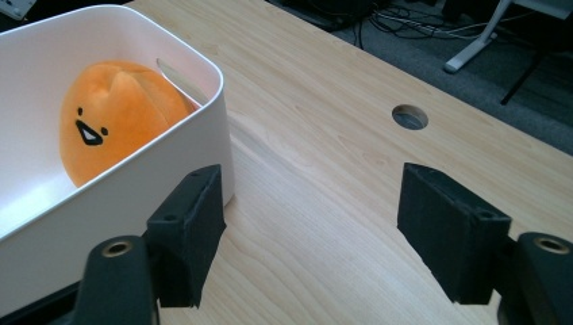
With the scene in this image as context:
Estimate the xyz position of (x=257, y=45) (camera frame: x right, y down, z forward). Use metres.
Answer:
(-0.048, -0.196, 0.492)

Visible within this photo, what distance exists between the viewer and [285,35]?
1.677 feet

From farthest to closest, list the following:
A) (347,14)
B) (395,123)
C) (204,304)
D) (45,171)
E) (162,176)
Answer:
(347,14) → (395,123) → (45,171) → (204,304) → (162,176)

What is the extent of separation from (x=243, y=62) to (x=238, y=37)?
2.91 inches

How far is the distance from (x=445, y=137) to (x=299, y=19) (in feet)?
1.107

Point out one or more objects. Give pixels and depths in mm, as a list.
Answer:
- bin (168, 168): 196 mm
- plush toy (111, 125): 206 mm

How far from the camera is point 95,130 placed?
0.690 ft

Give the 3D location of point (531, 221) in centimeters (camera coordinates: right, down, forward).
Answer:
(26.7, 6.4, 31.7)

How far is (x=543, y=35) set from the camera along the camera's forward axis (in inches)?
62.79

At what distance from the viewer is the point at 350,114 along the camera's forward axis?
40.3 centimetres

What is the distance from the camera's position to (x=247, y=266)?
279 mm

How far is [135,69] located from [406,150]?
307mm

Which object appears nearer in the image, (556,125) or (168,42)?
(168,42)

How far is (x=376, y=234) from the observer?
301 mm

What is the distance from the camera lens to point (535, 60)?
1.361 m

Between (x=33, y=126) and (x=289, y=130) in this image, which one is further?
(x=289, y=130)

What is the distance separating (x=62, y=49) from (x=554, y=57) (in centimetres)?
222.0

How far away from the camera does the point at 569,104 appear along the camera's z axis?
4.576 ft
